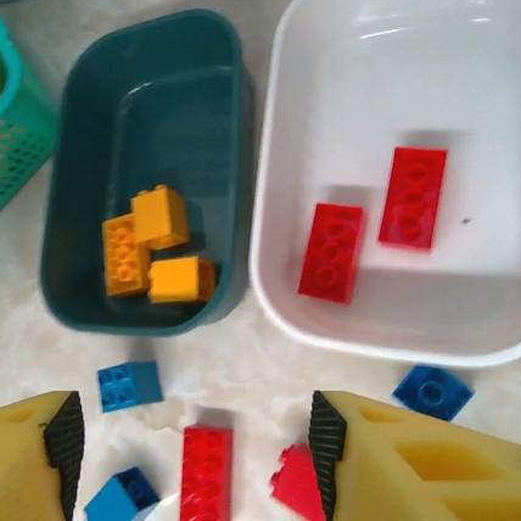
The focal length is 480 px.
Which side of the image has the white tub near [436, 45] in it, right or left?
right

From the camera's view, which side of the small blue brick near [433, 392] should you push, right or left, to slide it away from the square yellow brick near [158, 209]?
left

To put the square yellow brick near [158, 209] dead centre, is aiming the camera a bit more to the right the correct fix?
no

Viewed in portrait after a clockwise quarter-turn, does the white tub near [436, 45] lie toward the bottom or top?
bottom

